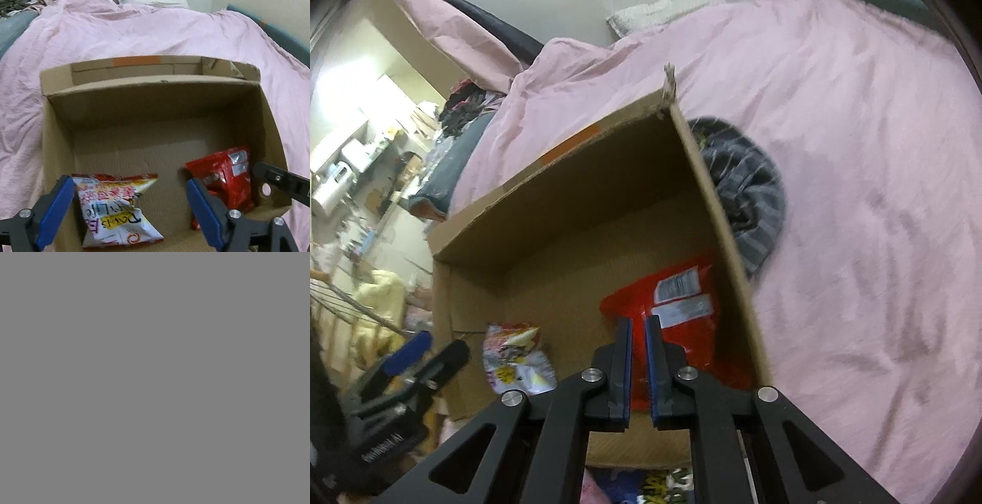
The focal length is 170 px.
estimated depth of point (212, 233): 6.9 cm
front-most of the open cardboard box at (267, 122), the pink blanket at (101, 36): the open cardboard box
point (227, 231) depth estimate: 6.5 cm
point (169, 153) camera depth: 25.4 cm
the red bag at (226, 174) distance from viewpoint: 21.5 cm
